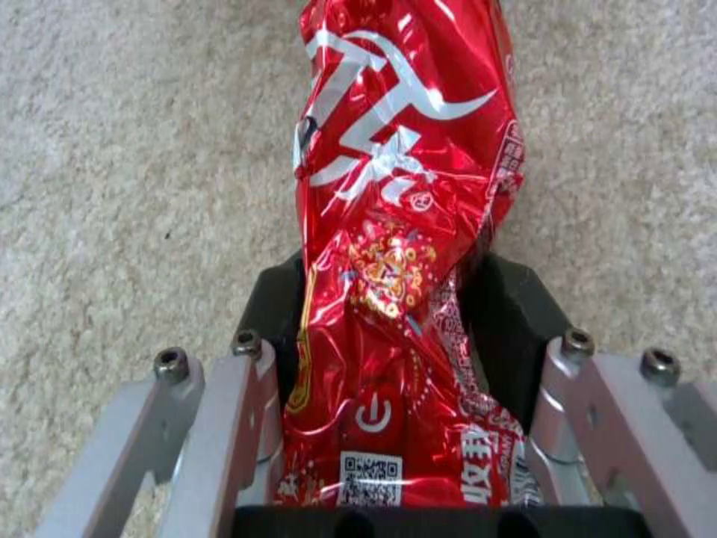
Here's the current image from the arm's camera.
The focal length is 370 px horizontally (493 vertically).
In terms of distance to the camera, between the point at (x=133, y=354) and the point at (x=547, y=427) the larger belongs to the point at (x=133, y=354).
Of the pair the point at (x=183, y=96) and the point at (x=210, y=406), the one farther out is the point at (x=183, y=96).
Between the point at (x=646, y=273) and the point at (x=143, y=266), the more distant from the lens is the point at (x=143, y=266).
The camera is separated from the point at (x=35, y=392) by 5.9 inches.
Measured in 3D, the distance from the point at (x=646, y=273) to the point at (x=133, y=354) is 7.3 inches.
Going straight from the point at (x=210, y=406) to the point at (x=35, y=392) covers 5.3 inches.
